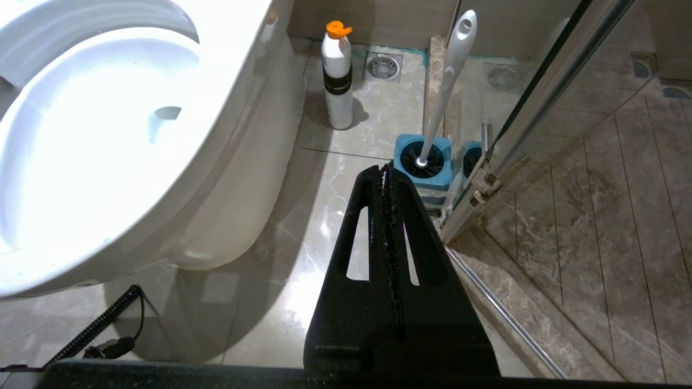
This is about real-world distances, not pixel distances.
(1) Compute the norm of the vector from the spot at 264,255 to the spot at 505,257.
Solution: approximately 48.2 cm
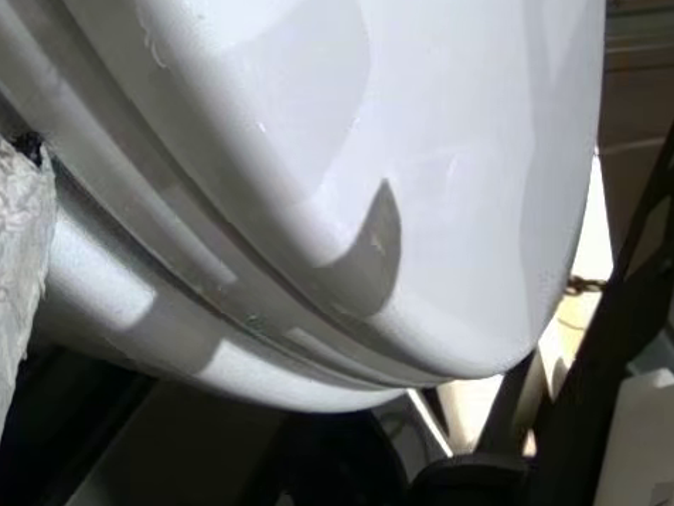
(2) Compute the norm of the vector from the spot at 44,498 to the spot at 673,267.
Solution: approximately 31.9 cm
